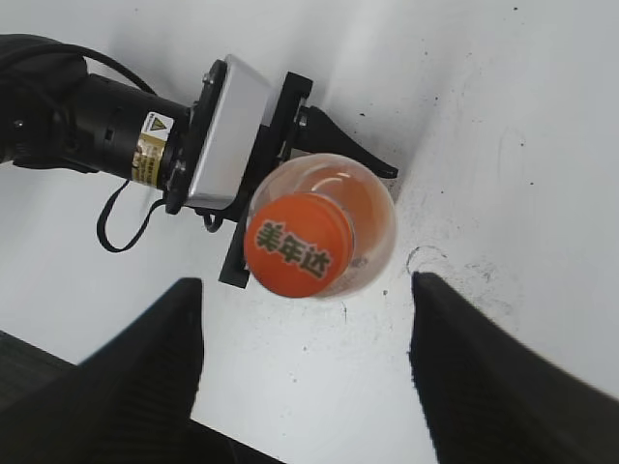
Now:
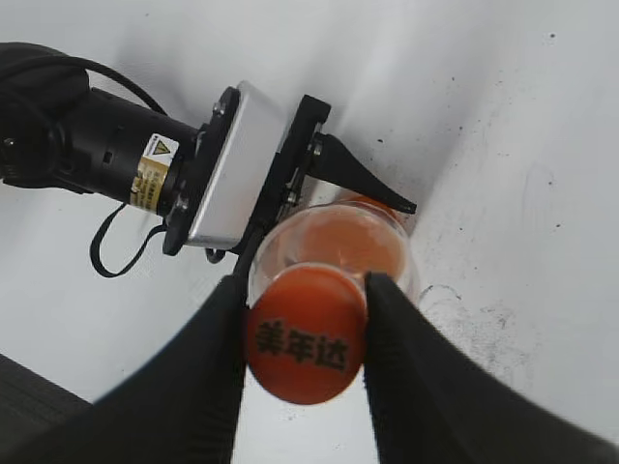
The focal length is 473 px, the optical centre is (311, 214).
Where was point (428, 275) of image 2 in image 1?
[415, 238]
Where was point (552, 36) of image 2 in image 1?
[515, 10]
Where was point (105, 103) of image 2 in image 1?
[104, 87]
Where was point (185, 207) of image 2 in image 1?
[183, 169]
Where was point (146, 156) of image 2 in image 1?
[144, 132]
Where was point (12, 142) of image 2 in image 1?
[20, 124]
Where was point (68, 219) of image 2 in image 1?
[72, 207]
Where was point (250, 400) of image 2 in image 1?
[253, 367]
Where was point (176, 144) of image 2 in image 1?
[171, 120]
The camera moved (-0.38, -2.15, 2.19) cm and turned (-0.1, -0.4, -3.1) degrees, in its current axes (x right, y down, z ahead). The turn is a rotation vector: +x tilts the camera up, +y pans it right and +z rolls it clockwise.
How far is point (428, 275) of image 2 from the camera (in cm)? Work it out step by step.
Same point in image 1: (415, 238)
Lens distortion: small
Without the rotation = (415, 238) rotated by (0.1, 0.4, 3.1) degrees = (417, 243)
Disparity in y = 243 − 275 = -32 px
Pixels from centre = 243 − 214 = 29 px
Depth = (focal length × move down − pixels from centre × move ahead) / disparity = (473 × (-2.15) − 29 × 2.19) / (-32) = (-1016.95 − 63.51) / (-32) = -1080.46 / (-32) = 33.8 cm
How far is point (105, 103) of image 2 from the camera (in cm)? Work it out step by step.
Same point in image 1: (104, 87)
Lens distortion: small
Without the rotation = (104, 87) rotated by (0.1, 0.4, 3.1) degrees = (115, 76)
Disparity in y = 76 − 103 = -27 px
Pixels from centre = 76 − 214 = -138 px
Depth = (focal length × move down − pixels from centre × move ahead) / disparity = (473 × (-2.15) − (-138) × 2.19) / (-27) = (-1016.95 − (-302.22)) / (-27) = -714.73 / (-27) = 26.5 cm
